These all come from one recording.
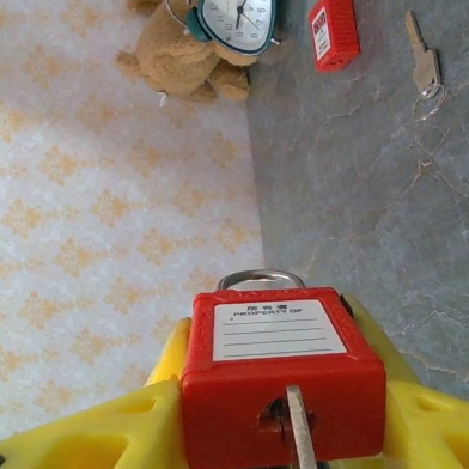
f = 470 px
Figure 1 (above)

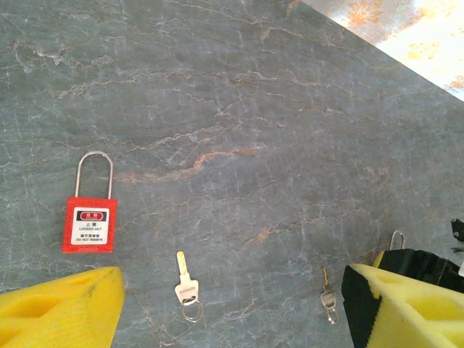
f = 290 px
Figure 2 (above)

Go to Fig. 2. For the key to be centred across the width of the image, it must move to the left.
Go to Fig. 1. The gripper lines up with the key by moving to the right.
